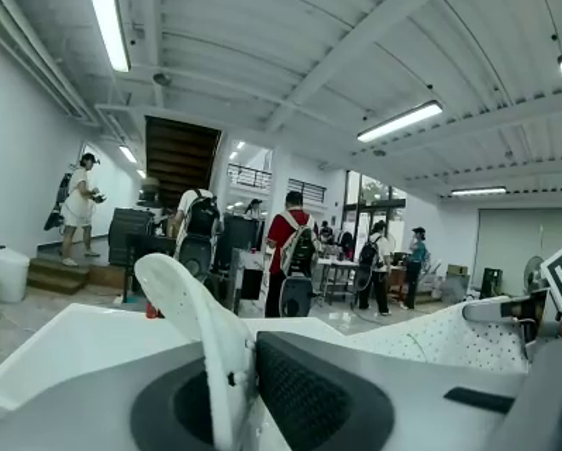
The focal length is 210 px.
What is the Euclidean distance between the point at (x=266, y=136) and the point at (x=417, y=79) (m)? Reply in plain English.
distance from the point at (x=266, y=136) to the point at (x=417, y=79) is roughly 2.14 metres
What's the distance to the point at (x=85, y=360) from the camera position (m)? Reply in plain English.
The camera sees the point at (x=85, y=360) at a depth of 0.49 metres.
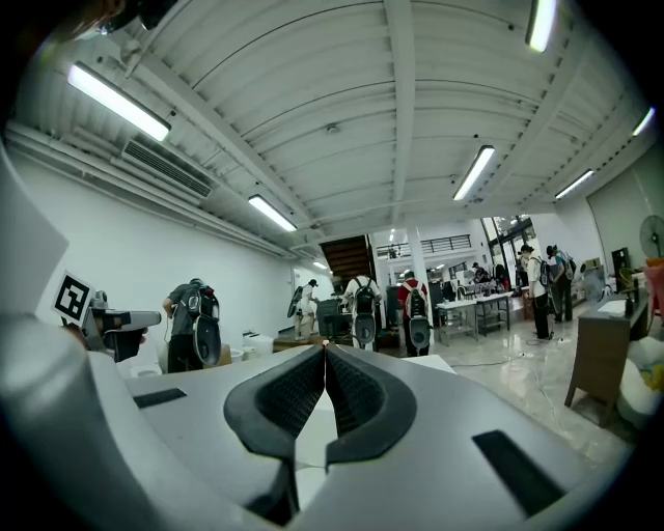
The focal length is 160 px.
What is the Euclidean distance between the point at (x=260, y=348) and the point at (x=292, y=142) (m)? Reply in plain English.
distance from the point at (x=260, y=348) to the point at (x=292, y=142) is roughly 3.20 metres
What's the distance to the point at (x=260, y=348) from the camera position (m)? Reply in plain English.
The camera sees the point at (x=260, y=348) at a depth of 2.56 metres.
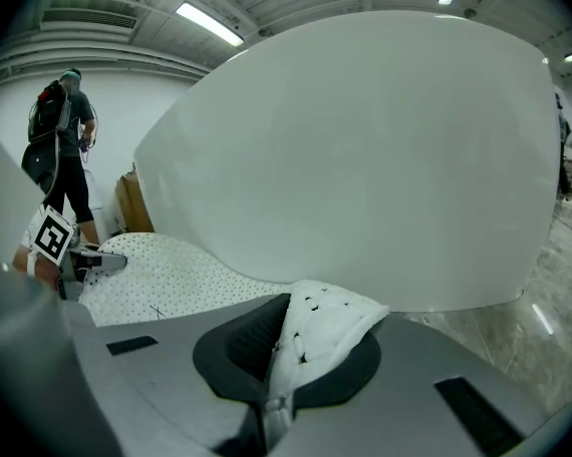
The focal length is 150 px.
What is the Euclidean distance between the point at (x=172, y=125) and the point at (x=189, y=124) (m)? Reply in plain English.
distance from the point at (x=172, y=125) to the point at (x=189, y=124) is roughly 0.08 metres
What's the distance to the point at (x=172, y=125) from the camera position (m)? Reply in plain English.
The camera sees the point at (x=172, y=125) at a depth of 0.30 metres.
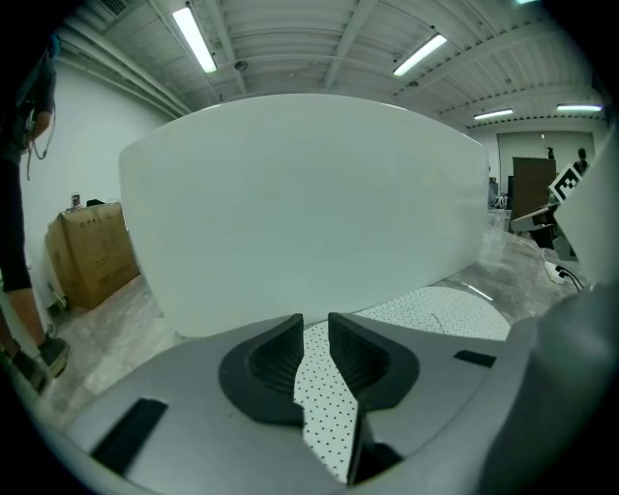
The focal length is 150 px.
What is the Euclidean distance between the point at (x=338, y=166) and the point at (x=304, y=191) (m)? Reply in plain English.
distance from the point at (x=338, y=166) to the point at (x=304, y=191) is roughly 0.09 metres
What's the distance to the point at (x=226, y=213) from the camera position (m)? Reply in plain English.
The camera sees the point at (x=226, y=213) at a depth of 0.26 metres.
